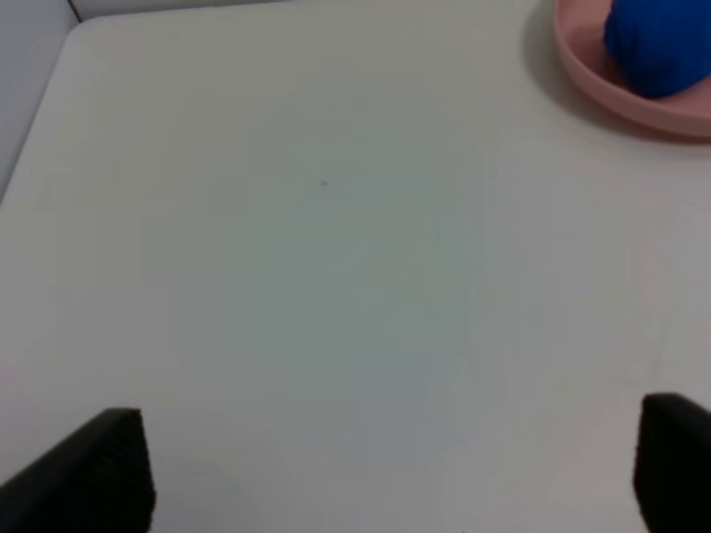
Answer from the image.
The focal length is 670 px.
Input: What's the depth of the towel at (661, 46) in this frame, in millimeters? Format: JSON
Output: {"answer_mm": 448}
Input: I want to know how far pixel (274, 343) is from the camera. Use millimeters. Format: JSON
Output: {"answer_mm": 378}
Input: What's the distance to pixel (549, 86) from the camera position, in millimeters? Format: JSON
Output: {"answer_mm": 496}
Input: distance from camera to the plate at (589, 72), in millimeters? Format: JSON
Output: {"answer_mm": 446}
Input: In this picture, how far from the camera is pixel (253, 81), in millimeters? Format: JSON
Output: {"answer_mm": 529}
